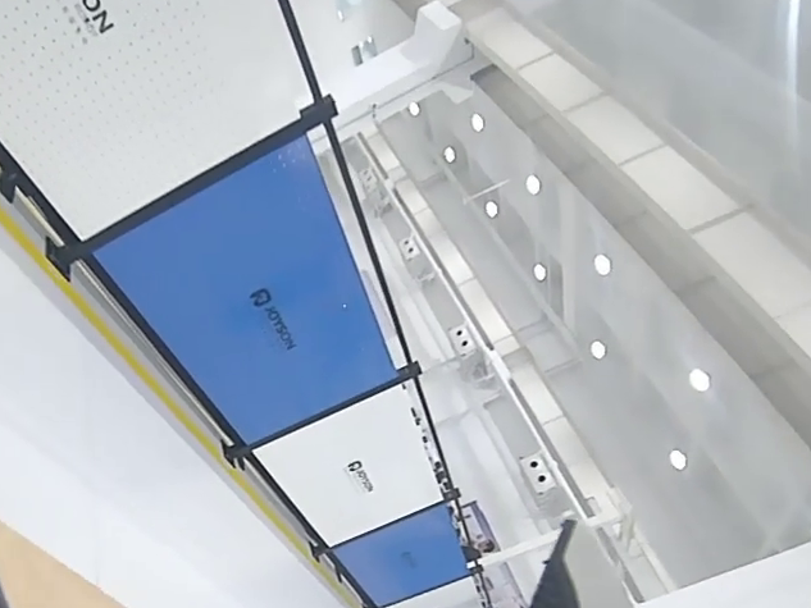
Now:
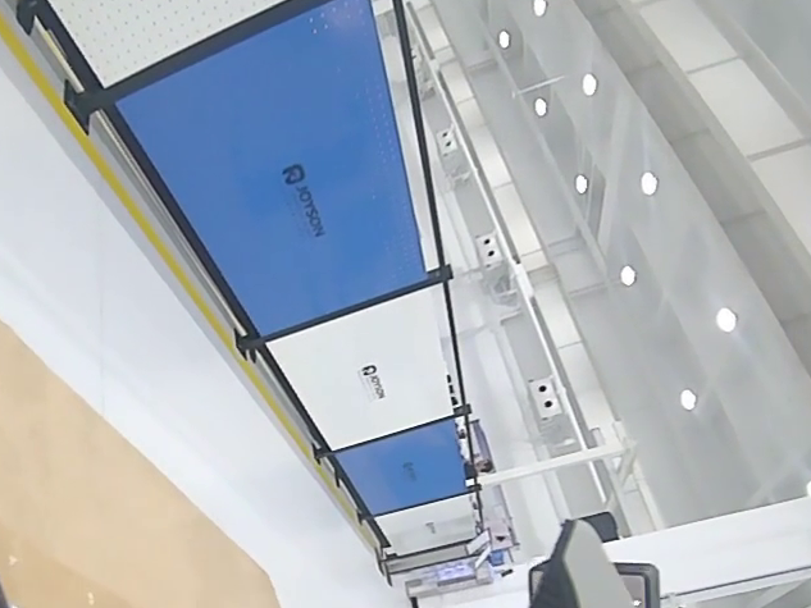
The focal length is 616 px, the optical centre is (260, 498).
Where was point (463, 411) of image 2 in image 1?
[452, 495]
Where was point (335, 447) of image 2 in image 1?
[331, 543]
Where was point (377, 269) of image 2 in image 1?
[352, 371]
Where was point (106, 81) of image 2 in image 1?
[84, 235]
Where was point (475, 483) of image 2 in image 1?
[477, 564]
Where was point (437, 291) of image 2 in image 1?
[409, 385]
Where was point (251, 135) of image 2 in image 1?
[219, 267]
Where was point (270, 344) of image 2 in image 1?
[257, 451]
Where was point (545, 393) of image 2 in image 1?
[536, 468]
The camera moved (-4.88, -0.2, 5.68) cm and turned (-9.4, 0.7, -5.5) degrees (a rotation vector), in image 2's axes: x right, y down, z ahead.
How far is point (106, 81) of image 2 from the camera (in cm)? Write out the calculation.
In image 1: (84, 235)
Lens distortion: too large to triangulate
Estimated depth ≈ 199.1 cm
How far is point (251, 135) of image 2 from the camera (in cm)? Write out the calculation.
In image 1: (219, 267)
Lens distortion: too large to triangulate
Estimated depth ≈ 222.8 cm
